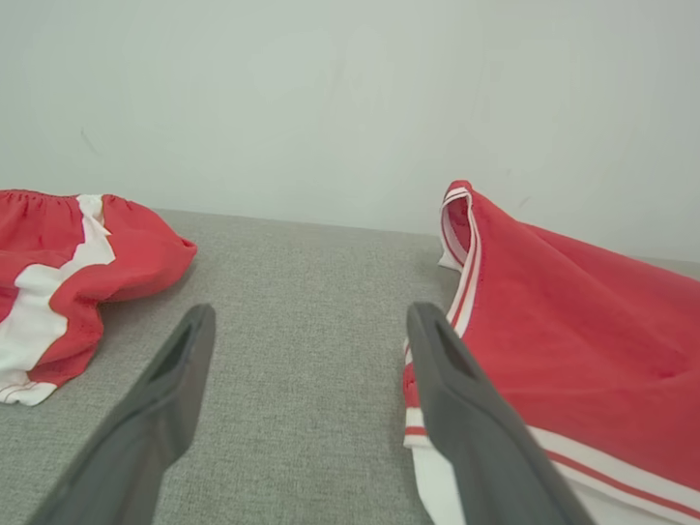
The distance from the camera to pixel x=408, y=2 is 563 millimetres.
Relative to the camera, pixel x=560, y=102 sits at a depth of 613 millimetres.
When pixel x=66, y=231 and pixel x=568, y=126 are compared by distance to the camera, the closer is pixel x=66, y=231.
In the real scene, pixel x=560, y=102 and pixel x=655, y=519 are separated by 530 millimetres, point to point.
The distance between the lens and pixel x=67, y=332 is 238 millimetres.
The z-distance from the camera to pixel x=347, y=222 is 662 millimetres.
